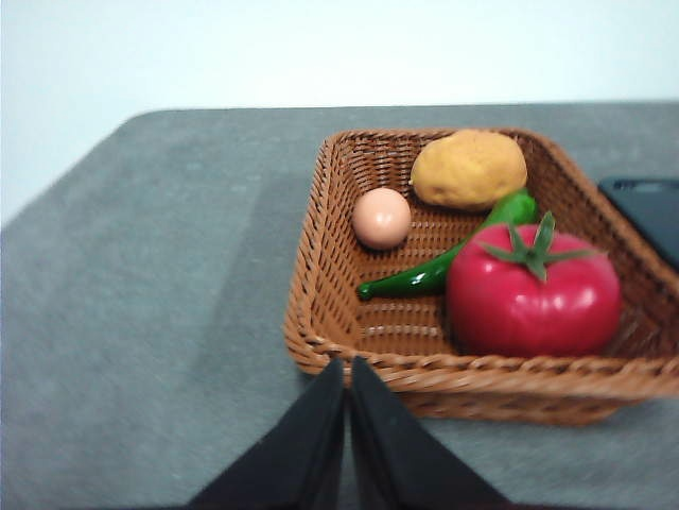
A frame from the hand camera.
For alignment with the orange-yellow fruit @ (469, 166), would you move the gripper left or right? Hmm, right.
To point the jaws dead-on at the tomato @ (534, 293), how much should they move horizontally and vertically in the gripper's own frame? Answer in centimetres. To line the gripper up with the tomato @ (534, 293) in its own frame, it should move 8.5 cm to the right and 2.3 cm down.
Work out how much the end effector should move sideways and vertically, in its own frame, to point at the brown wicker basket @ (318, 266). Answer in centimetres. The sideways and vertical offset from the gripper's axis to the brown wicker basket @ (318, 266) is 1.7 cm to the left and 2.7 cm down.
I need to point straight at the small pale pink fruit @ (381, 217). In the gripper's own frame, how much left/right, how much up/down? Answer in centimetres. To center the small pale pink fruit @ (381, 217) on the tool axis, the gripper moves 2.3 cm to the right and 2.2 cm down.
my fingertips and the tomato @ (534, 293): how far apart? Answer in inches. Approximately 5.2 in.
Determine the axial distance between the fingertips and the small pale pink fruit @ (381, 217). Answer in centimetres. The small pale pink fruit @ (381, 217) is 22.2 cm ahead.
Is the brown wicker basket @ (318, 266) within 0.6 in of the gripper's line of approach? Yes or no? no
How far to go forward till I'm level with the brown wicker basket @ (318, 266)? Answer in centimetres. Roughly 13.9 cm.
